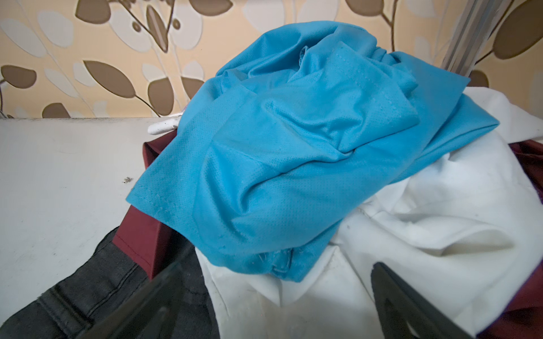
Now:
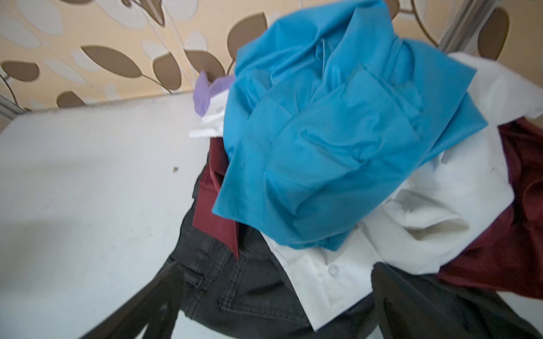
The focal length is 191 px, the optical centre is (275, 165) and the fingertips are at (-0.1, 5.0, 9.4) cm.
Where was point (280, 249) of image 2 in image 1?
[218, 282]
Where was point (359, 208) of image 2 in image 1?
[336, 201]
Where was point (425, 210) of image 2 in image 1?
[437, 220]
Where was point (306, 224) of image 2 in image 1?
[254, 219]
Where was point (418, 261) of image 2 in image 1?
[447, 295]
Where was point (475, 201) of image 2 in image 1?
[508, 213]
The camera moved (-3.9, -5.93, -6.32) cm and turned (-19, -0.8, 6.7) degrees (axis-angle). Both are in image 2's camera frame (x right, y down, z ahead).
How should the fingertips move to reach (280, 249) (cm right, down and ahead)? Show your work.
Same point in image 1: (218, 282)
Lens distortion: small
With the camera's turn undone = (218, 282) rotated by (19, 0.8, -6.7) degrees = (237, 212)
Parallax in x = 237 - 280 = -43 px
Pixels from centre = 237 - 275 = -38 px
Depth = (focal length × move right - pixels from centre × move ahead) / parallax = (191 × (-3.9) - (-38) × (-6.32)) / (-43) = (-744.9 - 240.16) / (-43) = -985.06 / (-43) = 22.9 cm
Right of the camera ≈ 0.6 cm
Down from the camera ≈ 9.6 cm
Offset = (right, down, depth) - fingertips = (0.6, 9.6, 22.9) - (-0.1, 5.0, 9.4) = (0.7, 4.6, 13.5) cm
Is that point where the fingertips would close? no
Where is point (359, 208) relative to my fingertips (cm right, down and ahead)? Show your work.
Same point in image 1: (336, 201)
Lens distortion: small
With the camera's turn undone = (336, 201) rotated by (19, 0.8, -6.7) degrees = (339, 130)
Parallax in y = 130 - 208 = -78 px
Pixels from centre = 130 - 165 = -35 px
Depth = (focal length × move down - pixels from centre × move ahead) / parallax = (191 × (-5.93) - (-35) × (-6.32)) / (-78) = (-1132.63 - 221.2) / (-78) = -1353.83 / (-78) = 17.4 cm
Right of the camera ≈ 7.6 cm
Down from the camera ≈ 3.7 cm
Offset = (right, down, depth) - fingertips = (7.6, 3.7, 17.4) - (-0.1, 5.0, 9.4) = (7.7, -1.3, 8.0) cm
Is that point where the fingertips would close? no
